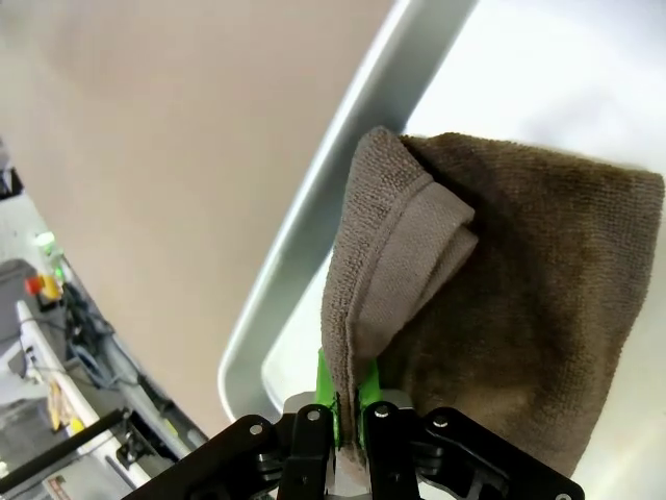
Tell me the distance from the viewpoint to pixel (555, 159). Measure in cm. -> About 11.3cm from the camera.
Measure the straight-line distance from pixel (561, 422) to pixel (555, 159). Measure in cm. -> The distance is about 10.2cm.
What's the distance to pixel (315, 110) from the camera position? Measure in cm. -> Maybe 16.5cm.
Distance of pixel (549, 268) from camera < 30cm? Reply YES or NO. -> YES
